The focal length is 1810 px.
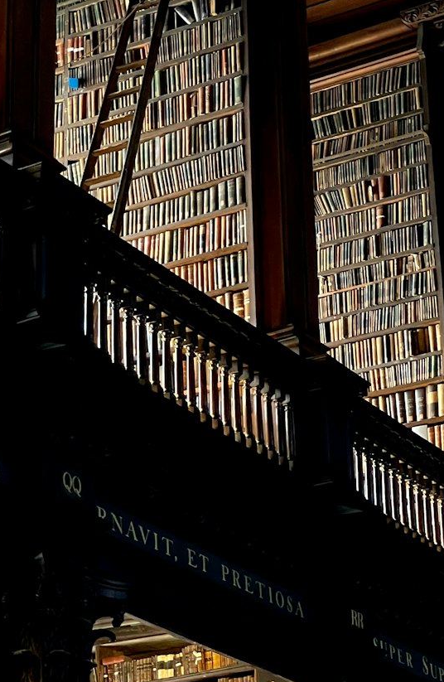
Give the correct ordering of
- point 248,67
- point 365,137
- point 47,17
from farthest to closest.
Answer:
point 365,137 > point 248,67 > point 47,17

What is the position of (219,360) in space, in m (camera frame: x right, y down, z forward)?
(-0.01, 0.07, 6.52)

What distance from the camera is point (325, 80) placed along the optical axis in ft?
31.2

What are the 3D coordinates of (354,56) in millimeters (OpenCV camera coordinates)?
(693, -1493, 9552)

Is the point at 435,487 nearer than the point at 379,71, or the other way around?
the point at 435,487

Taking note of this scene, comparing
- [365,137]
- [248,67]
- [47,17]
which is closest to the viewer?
[47,17]

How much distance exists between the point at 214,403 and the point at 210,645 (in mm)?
865

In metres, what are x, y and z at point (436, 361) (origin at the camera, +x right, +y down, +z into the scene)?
(1.06, 0.10, 8.98)

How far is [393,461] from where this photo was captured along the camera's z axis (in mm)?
7546

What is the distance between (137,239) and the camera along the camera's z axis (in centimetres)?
784

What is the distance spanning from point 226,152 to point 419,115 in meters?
1.95

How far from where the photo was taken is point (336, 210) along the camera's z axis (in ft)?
30.6

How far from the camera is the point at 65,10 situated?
8.30 m

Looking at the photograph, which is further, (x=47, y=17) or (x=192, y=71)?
(x=192, y=71)

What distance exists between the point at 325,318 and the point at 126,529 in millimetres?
3673

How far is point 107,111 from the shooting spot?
7761 millimetres

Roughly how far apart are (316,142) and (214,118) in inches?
72.2

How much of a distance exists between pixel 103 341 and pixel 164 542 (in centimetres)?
71

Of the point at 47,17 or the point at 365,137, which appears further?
the point at 365,137

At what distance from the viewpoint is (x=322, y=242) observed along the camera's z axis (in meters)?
9.34

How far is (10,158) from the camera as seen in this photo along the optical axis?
18.3 feet

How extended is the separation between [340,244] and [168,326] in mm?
3230

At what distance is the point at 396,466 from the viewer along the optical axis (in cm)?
755
